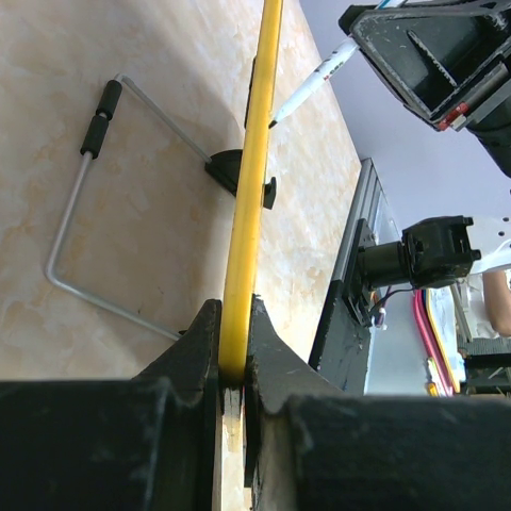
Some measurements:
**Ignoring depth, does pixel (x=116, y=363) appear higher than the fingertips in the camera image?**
No

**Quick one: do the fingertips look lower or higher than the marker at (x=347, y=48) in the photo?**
Lower

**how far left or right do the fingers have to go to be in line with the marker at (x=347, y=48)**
Right: 7.0 cm

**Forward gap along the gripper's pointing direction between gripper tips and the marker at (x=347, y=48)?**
18.0 cm

